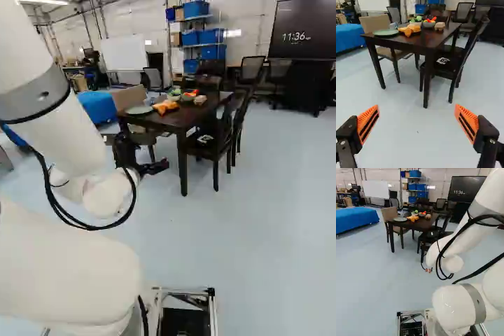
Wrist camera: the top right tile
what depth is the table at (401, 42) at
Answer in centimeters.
The table at (401, 42) appears at a camera distance of 75.8 cm.
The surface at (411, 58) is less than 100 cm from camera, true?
No
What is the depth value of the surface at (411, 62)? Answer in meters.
The camera is separated from the surface at (411, 62) by 2.006 m.
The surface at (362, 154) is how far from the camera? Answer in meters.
Along the camera's viewing axis, the surface at (362, 154) is 0.781 m out.
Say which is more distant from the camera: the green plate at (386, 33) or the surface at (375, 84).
Measured from the camera, the farther of the green plate at (386, 33) and the surface at (375, 84) is the surface at (375, 84).
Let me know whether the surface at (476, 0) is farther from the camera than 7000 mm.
No
